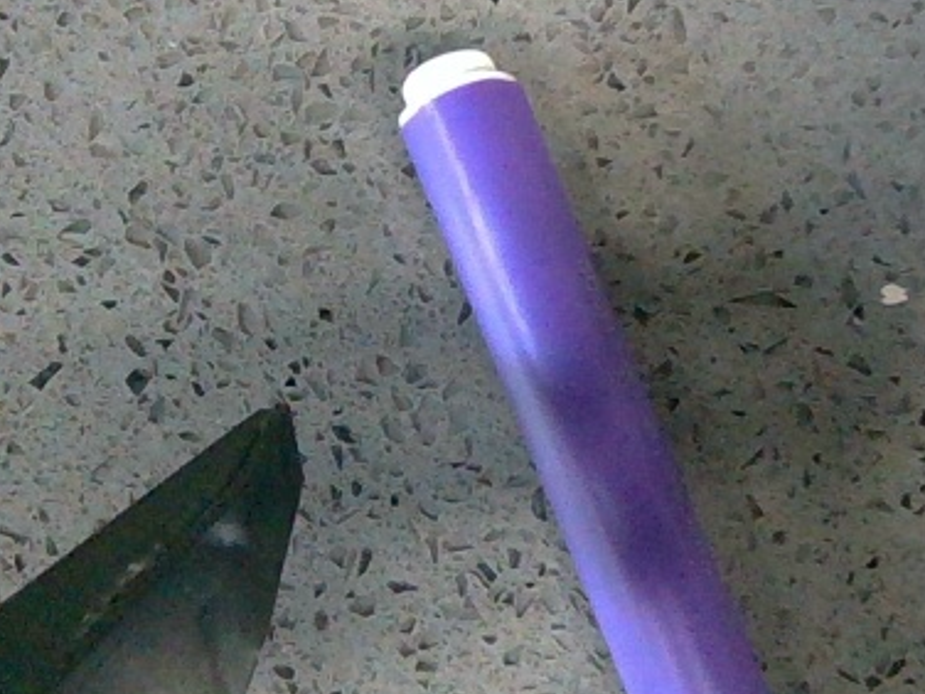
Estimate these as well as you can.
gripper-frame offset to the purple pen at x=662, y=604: 0.1 inches left, then 0.8 inches down, then 0.1 inches back
